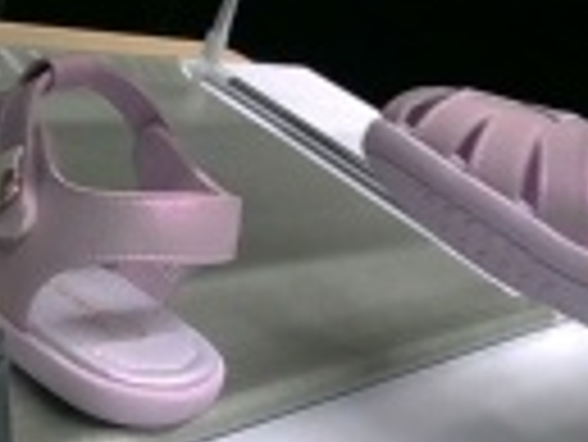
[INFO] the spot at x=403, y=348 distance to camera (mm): 363
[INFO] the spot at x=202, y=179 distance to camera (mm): 283
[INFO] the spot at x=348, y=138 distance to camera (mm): 596
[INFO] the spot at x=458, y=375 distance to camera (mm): 375
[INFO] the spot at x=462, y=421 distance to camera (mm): 344
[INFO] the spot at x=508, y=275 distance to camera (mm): 279
